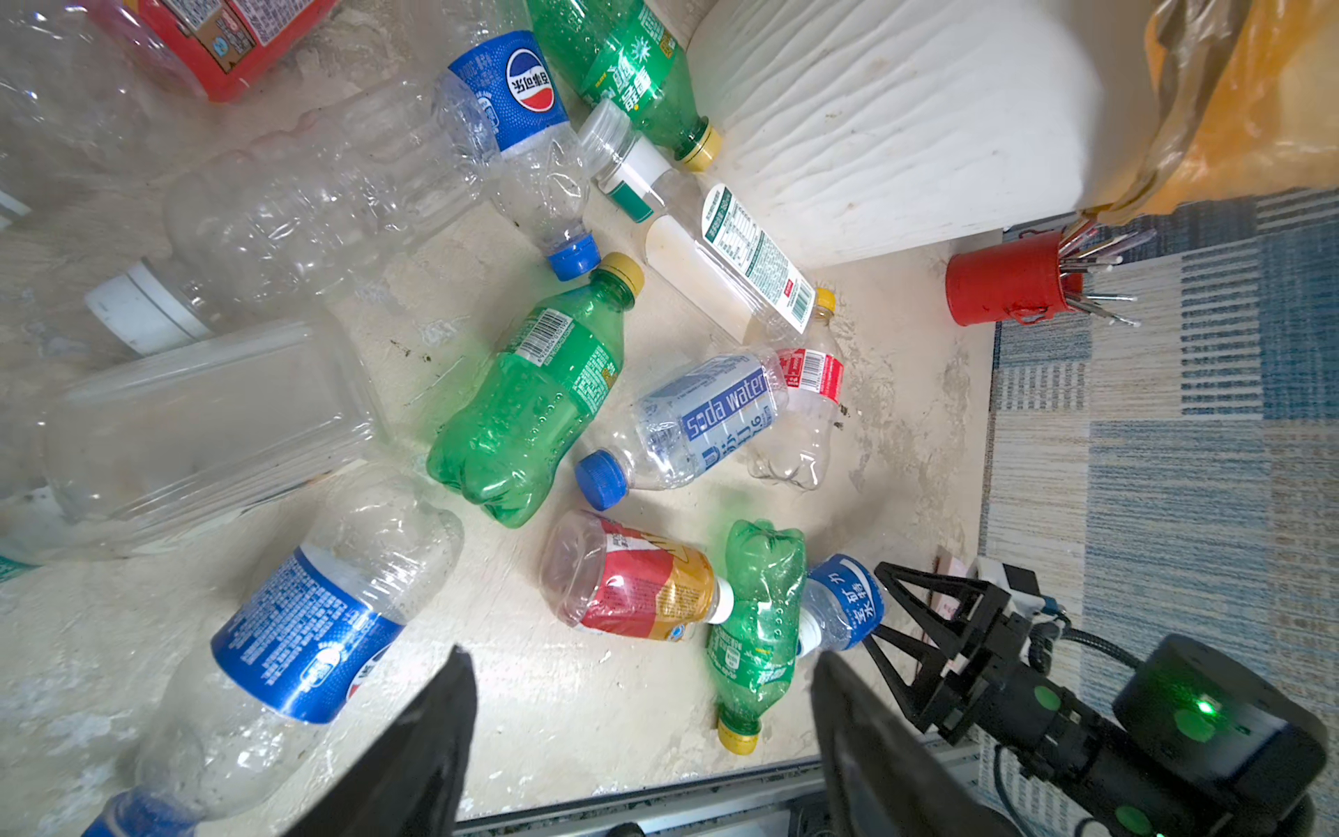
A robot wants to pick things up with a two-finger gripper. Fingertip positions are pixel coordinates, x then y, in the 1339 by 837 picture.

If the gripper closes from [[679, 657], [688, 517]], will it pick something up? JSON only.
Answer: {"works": true}

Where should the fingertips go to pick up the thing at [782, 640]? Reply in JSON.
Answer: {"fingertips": [[666, 659], [713, 555]]}

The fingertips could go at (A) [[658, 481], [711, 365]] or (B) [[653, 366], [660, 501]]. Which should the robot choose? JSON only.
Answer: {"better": "B", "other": "too_narrow"}

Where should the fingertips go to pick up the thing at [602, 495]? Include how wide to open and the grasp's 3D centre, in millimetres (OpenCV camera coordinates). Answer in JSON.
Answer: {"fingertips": [[653, 364], [716, 472]], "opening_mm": 89, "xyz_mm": [30, 10, 326]}

